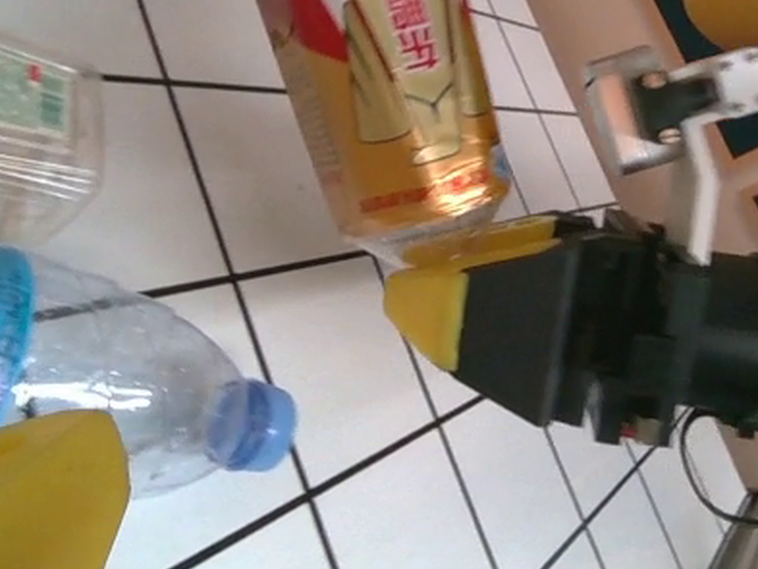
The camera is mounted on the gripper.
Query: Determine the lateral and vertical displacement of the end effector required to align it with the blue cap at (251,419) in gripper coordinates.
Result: Shift 85 mm to the left and 123 mm down.
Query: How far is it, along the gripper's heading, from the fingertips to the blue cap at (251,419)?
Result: 130 mm ahead.
